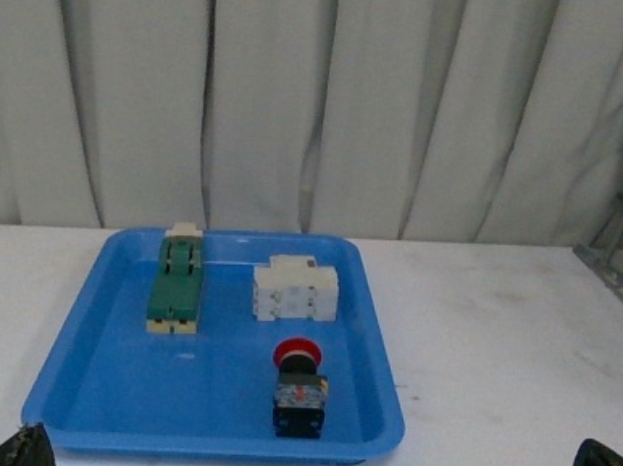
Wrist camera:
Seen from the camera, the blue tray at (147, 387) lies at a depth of 51.6 centimeters.
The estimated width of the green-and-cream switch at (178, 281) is 4.4 centimeters.
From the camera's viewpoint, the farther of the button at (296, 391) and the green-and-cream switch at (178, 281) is the green-and-cream switch.
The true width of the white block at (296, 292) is 7.7 centimeters.
